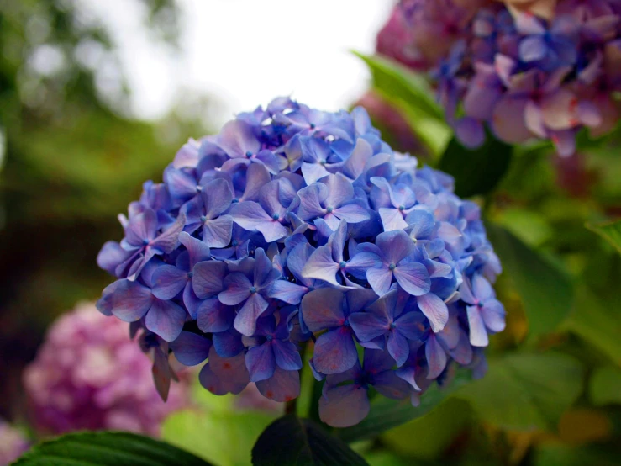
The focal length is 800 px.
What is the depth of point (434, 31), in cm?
46.9
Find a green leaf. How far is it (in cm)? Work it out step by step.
Location: (398, 410)
Opposite edges: (339, 437), (469, 378)
Apparent size = √((469 - 339)² + (437 - 378)²) = 143 px
Actual size ≈ 7.0 cm
Depth = focal length · actual size / apparent size = 800 · 7.0 / 143 = 39.2 cm
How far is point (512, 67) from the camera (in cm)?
41.5
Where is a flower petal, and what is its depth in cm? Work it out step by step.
Location: (128, 299)
Opposite edges: (102, 293), (150, 304)
Apparent size = √((150 - 102)² + (304 - 293)²) = 49 px
Actual size ≈ 2.0 cm
Depth = focal length · actual size / apparent size = 800 · 2.0 / 49 = 32.7 cm
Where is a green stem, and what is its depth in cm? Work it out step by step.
Location: (294, 402)
Opposite edges: (290, 413), (306, 344)
Apparent size = √((306 - 290)² + (413 - 344)²) = 71 px
Actual size ≈ 3.4 cm
Depth = focal length · actual size / apparent size = 800 · 3.4 / 71 = 38.3 cm
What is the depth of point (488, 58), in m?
0.430
